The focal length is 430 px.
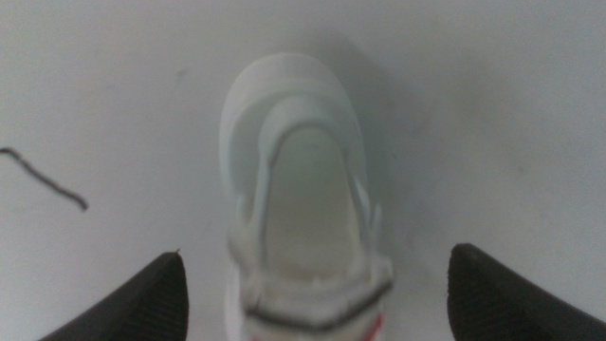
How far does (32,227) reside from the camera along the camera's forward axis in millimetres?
161

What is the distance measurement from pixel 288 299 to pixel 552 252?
0.126 m

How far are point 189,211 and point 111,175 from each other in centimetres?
3.1

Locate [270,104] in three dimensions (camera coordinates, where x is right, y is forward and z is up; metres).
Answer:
(-0.012, 0.156, 0.024)

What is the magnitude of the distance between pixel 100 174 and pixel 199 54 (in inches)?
2.26

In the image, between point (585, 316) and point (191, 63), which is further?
point (191, 63)

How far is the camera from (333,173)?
0.542ft

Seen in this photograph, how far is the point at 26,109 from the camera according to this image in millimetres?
152

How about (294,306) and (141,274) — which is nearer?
(141,274)

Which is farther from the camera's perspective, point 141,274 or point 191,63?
point 191,63

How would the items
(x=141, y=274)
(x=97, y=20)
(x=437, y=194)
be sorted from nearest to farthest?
(x=141, y=274), (x=97, y=20), (x=437, y=194)

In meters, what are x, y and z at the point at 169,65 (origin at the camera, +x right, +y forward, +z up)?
(-0.048, 0.157, 0.038)

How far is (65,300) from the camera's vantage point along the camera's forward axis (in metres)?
0.168

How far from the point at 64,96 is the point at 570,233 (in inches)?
8.57

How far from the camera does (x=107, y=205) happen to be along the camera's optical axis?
6.42 inches

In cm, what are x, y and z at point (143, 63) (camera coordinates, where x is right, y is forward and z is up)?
(-5.7, 15.6, 3.8)

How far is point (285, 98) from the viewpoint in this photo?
0.512 ft

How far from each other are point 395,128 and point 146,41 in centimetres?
9.9

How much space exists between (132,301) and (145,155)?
8.4 cm

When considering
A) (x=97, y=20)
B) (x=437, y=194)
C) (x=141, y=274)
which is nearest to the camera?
(x=141, y=274)

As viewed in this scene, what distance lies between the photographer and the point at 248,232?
16.7 cm

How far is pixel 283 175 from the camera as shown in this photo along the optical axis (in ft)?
0.533

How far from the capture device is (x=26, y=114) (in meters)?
0.153
